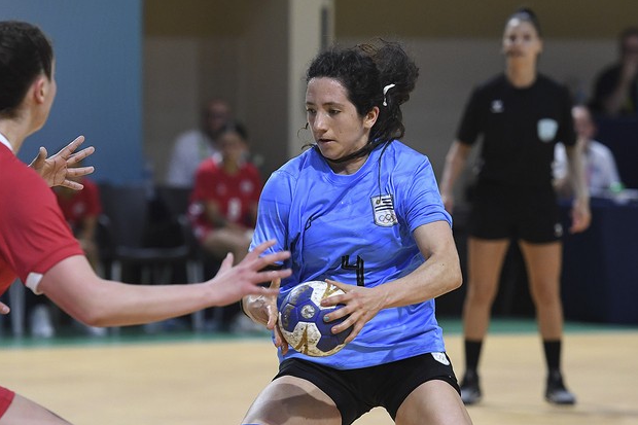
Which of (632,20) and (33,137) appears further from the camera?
(632,20)

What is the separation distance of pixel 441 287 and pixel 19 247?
1.72m

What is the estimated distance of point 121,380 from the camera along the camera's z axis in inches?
557

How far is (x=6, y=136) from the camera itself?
5.20 m

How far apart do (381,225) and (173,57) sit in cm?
1792

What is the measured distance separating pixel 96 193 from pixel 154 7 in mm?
6276

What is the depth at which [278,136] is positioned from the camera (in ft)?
73.3

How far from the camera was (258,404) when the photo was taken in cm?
663

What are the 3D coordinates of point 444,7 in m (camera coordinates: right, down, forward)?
(1.32, -2.16, 25.78)

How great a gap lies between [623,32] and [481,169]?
11.9 metres

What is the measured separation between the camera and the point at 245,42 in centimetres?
2350

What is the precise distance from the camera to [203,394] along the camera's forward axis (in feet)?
43.0

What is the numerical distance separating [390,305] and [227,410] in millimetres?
6093

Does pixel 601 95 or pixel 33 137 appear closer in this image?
pixel 33 137

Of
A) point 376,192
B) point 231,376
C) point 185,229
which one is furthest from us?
point 185,229

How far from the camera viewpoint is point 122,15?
20387mm

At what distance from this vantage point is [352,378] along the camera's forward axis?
22.6 feet

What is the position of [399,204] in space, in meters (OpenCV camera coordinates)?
(0.23, -0.02, 6.86)

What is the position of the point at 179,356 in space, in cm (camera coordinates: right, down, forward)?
(-92, 95, 1615)

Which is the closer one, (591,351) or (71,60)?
(591,351)

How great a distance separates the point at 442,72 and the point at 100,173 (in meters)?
6.47

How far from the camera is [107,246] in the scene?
1869cm

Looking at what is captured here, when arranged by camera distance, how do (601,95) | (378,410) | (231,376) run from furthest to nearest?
(601,95) → (231,376) → (378,410)
